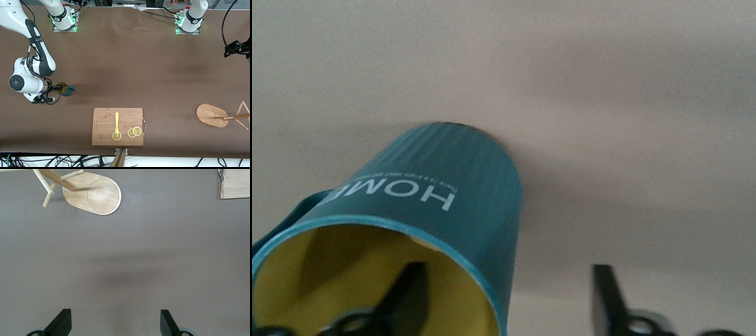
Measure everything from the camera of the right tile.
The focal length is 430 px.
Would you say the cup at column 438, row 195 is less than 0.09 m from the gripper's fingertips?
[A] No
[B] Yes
[B] Yes
